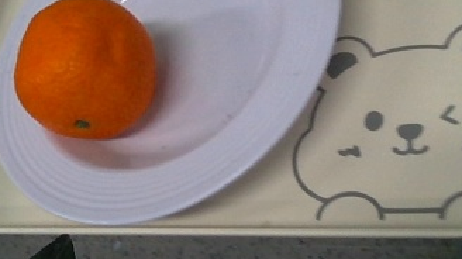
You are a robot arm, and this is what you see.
To push the orange located at (86, 65) off the nearer of the photo's left and right edges, which side of it do I poke, right or left?
A) right B) left
=> A) right
To measure how far the orange located at (86, 65) is from the gripper, holding the tape's zero end at the gripper, which way would the tape run as seen from the camera, left or right?
A) left B) right
=> A) left
